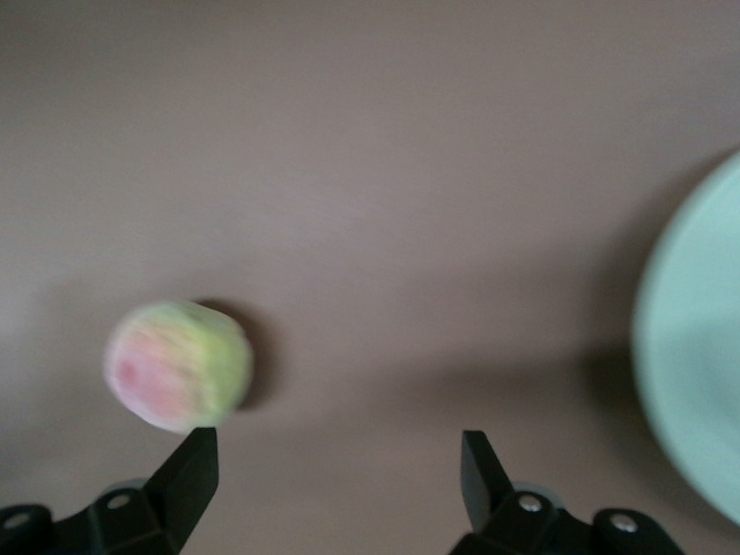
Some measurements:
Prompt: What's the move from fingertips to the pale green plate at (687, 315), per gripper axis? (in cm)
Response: 17.6 centimeters to the right, then 3.3 centimeters up, then 7.0 centimeters forward.

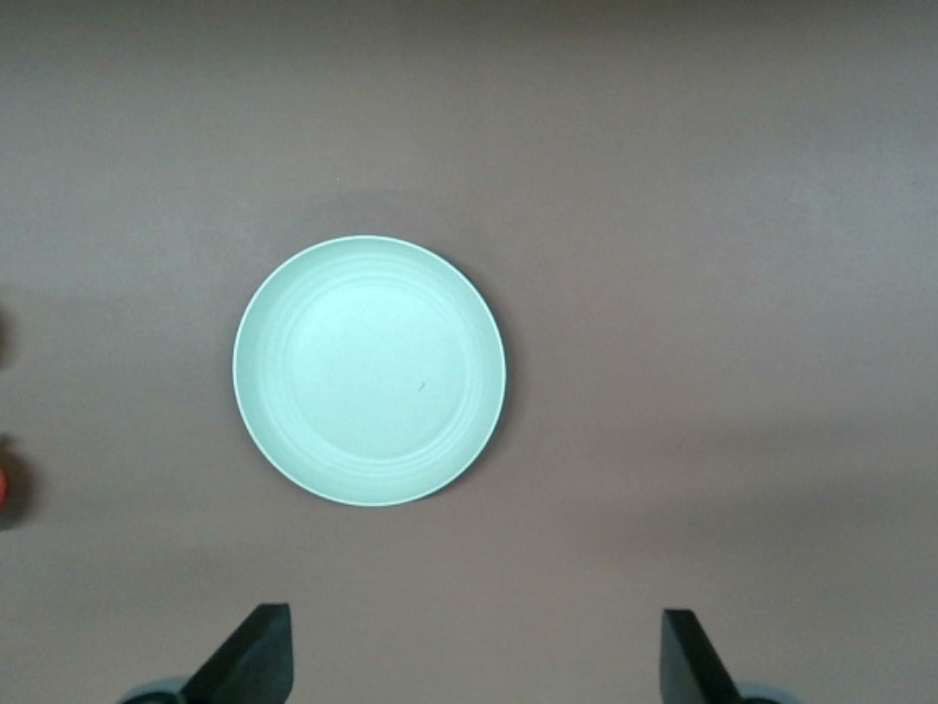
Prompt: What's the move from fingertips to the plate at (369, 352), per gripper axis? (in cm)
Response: 11.8 centimeters to the left, then 4.9 centimeters up, then 38.6 centimeters forward.

